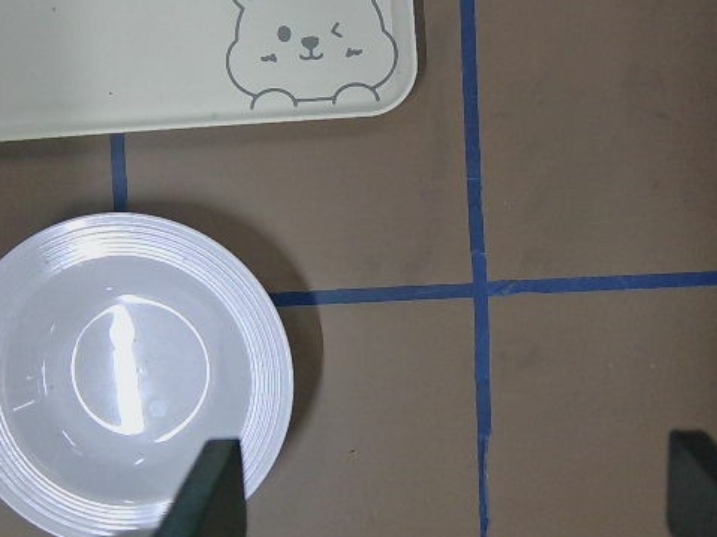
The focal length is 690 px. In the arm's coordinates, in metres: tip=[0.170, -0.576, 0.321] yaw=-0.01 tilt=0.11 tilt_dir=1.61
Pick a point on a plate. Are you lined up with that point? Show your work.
Plate: pixel (119, 344)
Spot straight below the gripper: (422, 292)
Gap right in the image ≈ -0.209 m
Gap up in the image ≈ -0.032 m
Image right, in the arm's axes = (cos(yaw), sin(yaw)) = (cos(-0.01), sin(-0.01)) = (1.000, -0.010)
Image up, in the arm's axes = (-sin(yaw), cos(yaw)) = (0.010, 1.000)
Move = gap right × image right + gap up × image up = -0.209 × (1.000, -0.010) + (-0.032) × (0.010, 1.000) = (-0.209, -0.030) m
Target = tip + move = (0.170, -0.576) + (-0.209, -0.030) = (-0.039, -0.606) m
Distance to move = √((-0.209)² + (-0.030)²) = 0.211 m
Lined up (within 0.02 m)? 0.211 ≥ 0.02, so no
